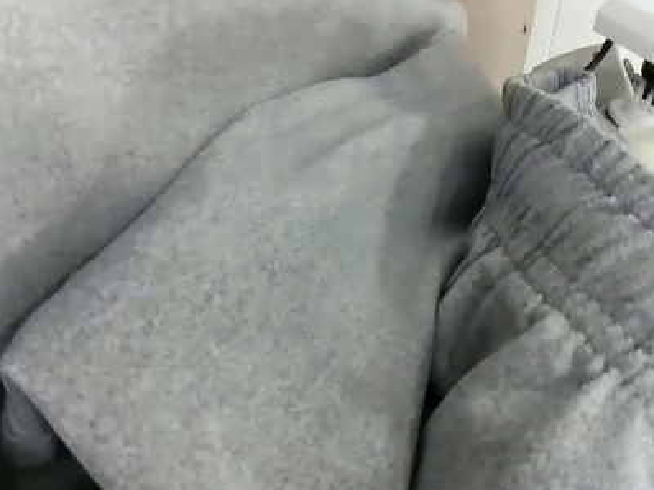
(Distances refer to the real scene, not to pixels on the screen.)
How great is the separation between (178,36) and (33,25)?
37 millimetres

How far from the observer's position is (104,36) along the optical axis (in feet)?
0.343

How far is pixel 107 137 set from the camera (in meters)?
0.111

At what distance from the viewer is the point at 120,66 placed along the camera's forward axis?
0.110 metres

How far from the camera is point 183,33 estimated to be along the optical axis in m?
0.122

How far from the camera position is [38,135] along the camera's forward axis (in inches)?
3.81

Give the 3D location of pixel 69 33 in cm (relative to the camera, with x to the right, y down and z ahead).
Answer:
(-4.7, -3.9, 9.7)

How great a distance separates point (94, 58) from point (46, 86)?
12 mm

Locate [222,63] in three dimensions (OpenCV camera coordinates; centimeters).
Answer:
(-2.3, -4.2, 13.0)

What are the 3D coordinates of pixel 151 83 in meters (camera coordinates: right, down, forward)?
(-0.036, -0.034, 0.118)

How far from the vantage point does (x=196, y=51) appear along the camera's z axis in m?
0.125

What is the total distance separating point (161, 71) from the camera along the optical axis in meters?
0.119

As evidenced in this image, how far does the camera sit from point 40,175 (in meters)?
0.099

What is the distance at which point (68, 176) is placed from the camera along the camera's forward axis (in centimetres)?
10.4

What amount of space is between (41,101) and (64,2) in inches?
0.74
